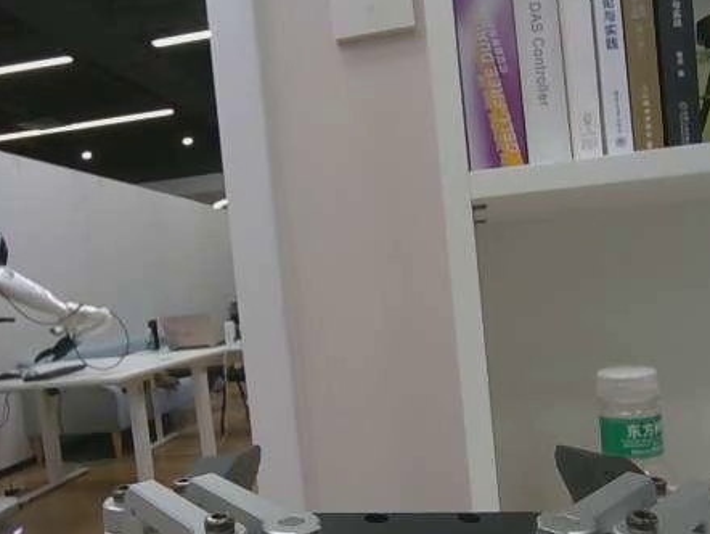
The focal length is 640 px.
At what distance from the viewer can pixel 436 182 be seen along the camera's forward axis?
663mm

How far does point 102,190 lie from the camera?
5.319 metres

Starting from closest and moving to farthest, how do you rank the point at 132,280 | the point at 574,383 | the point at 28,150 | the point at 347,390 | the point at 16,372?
the point at 574,383 < the point at 347,390 < the point at 16,372 < the point at 132,280 < the point at 28,150

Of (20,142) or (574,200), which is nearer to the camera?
(574,200)

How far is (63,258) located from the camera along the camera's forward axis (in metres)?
4.749

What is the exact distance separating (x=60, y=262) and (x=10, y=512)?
255.2cm

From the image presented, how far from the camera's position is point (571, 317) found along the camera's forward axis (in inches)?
24.55

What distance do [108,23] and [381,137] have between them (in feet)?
19.651

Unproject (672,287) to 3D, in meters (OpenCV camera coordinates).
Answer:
(0.310, 0.020, 0.605)

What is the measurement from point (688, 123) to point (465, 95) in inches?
6.12

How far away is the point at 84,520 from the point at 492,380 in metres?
3.082

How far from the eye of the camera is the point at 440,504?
65.9 cm

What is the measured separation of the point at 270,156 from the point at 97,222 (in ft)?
16.114

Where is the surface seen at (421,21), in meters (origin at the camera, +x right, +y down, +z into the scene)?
(0.069, -0.252, 0.669)

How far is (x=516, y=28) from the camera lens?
0.464 meters

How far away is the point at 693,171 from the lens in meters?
0.384

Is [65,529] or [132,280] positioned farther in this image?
[132,280]

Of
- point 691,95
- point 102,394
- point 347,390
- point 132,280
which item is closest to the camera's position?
point 691,95

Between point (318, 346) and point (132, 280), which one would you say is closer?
point (318, 346)

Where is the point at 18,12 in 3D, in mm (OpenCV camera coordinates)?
(-2742, -2069, 5388)

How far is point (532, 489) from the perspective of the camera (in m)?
0.630

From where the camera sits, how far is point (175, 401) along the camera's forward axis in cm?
496.7

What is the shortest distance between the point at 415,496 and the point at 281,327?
233mm
